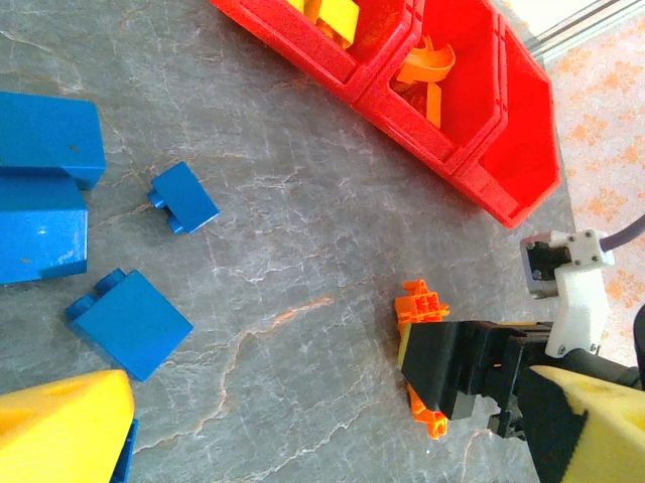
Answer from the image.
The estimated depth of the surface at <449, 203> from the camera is 409 millimetres.
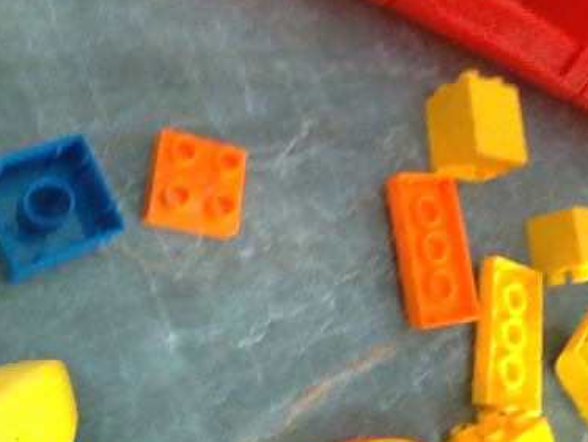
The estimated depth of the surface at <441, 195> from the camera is 271 millimetres.
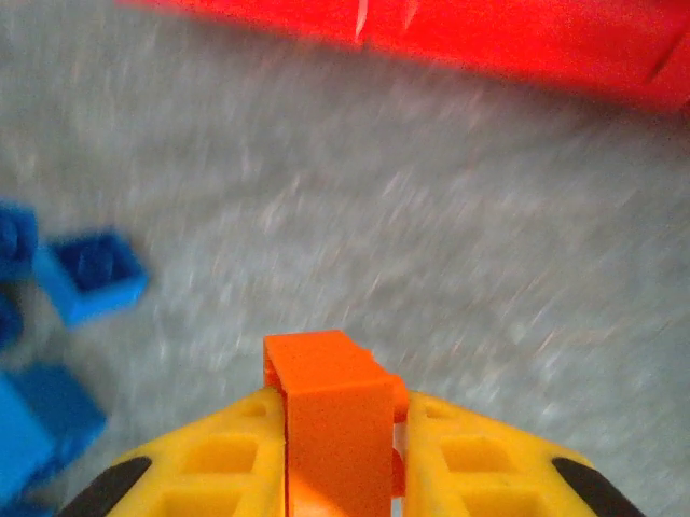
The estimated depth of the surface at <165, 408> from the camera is 192 millimetres.
